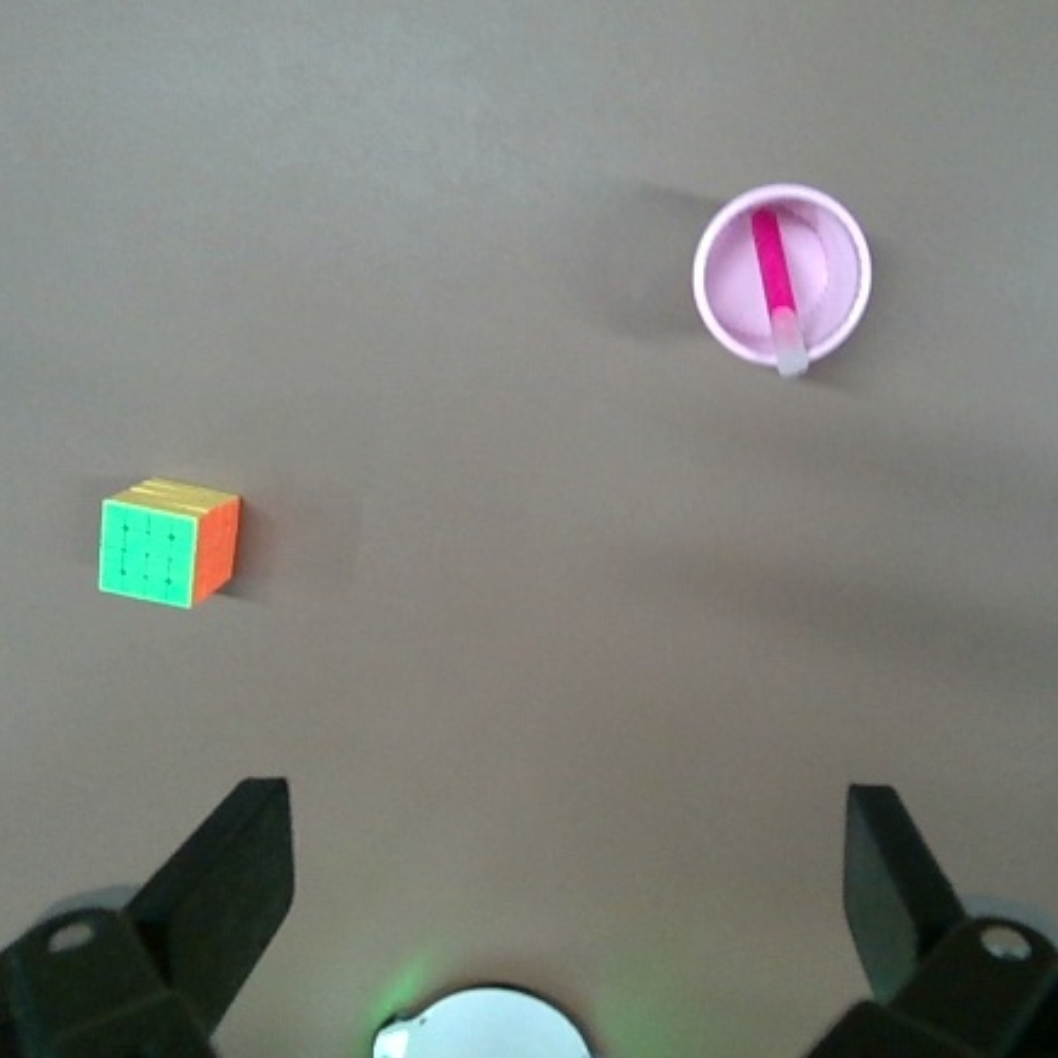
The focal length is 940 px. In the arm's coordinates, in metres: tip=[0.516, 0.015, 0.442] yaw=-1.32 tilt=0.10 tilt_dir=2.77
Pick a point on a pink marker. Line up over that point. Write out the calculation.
Pink marker: at (787, 355)
Spot straight below the gripper: (648, 464)
Gap right in the picture: about 0.076 m
Gap up in the picture: about 0.072 m
Picture right, in the arm's axes = (cos(yaw), sin(yaw)) = (cos(-1.32), sin(-1.32)) = (0.248, -0.969)
Picture up, in the arm's axes = (-sin(yaw), cos(yaw)) = (0.969, 0.248)
Move = gap right * picture right + gap up * picture up = 0.076 * (0.248, -0.969) + 0.072 * (0.969, 0.248) = (0.089, -0.056) m
New position = tip + move = (0.516, 0.015) + (0.089, -0.056) = (0.605, -0.041) m
Distance to move = sqrt(0.089^2 + (-0.056)^2) = 0.105 m
Lined up to begin with (within 0.02 m)? 0.105 >= 0.02, so no
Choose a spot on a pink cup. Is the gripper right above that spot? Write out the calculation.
Pink cup: at (835, 304)
Spot straight below the gripper: (648, 464)
Gap right in the picture: about 0.109 m
Gap up in the picture: about 0.098 m
Picture right, in the arm's axes = (cos(yaw), sin(yaw)) = (cos(-1.32), sin(-1.32)) = (0.248, -0.969)
Picture up, in the arm's axes = (-sin(yaw), cos(yaw)) = (0.969, 0.248)
Move = gap right * picture right + gap up * picture up = 0.109 * (0.248, -0.969) + 0.098 * (0.969, 0.248) = (0.122, -0.081) m
New position = tip + move = (0.516, 0.015) + (0.122, -0.081) = (0.638, -0.066) m
Distance to move = sqrt(0.122^2 + (-0.081)^2) = 0.146 m
Lined up (within 0.02 m)? 0.146 >= 0.02, so no
